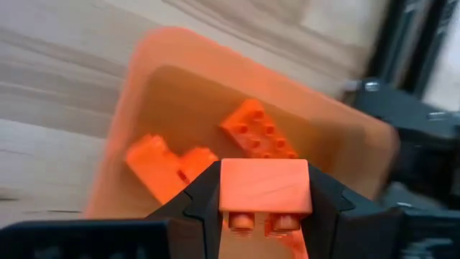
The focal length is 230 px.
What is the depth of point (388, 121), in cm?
22.9
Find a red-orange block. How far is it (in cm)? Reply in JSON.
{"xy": [248, 125], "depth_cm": 17.7}
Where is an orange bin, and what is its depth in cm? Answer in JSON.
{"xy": [192, 80], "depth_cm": 17.7}
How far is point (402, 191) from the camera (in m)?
0.195
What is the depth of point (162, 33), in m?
0.164
